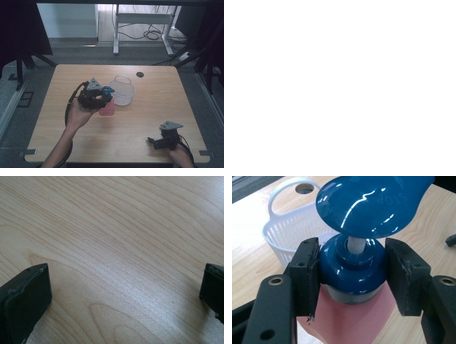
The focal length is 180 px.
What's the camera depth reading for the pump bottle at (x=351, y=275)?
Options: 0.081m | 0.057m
0.081m
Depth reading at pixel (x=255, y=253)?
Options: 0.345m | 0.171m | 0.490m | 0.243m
0.345m
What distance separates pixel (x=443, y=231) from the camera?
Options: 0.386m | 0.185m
0.386m
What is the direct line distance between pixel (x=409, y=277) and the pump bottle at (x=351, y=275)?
0.025m.
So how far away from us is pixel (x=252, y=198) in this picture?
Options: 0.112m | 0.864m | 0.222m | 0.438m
0.438m
